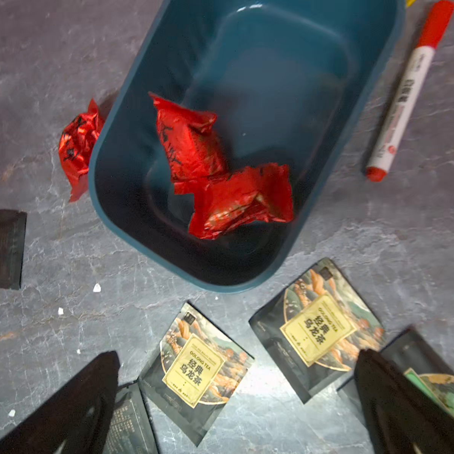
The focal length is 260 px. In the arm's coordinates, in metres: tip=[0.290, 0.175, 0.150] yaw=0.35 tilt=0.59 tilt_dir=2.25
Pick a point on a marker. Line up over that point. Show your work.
Marker: pixel (438, 19)
Spot straight below the gripper: (267, 296)
Gap right in the image ≈ 0.140 m
Gap up in the image ≈ 0.213 m
Image right, in the arm's axes = (cos(yaw), sin(yaw)) = (cos(0.35), sin(0.35)) = (0.939, 0.343)
Image up, in the arm's axes = (-sin(yaw), cos(yaw)) = (-0.343, 0.939)
Move = gap right × image right + gap up × image up = 0.140 × (0.939, 0.343) + 0.213 × (-0.343, 0.939) = (0.058, 0.248) m
Target = tip + move = (0.290, 0.175) + (0.058, 0.248) = (0.348, 0.423) m
Distance to move = √(0.058² + 0.248²) = 0.255 m
Lined up before the move (within 0.02 m)? 0.255 ≥ 0.02, so no
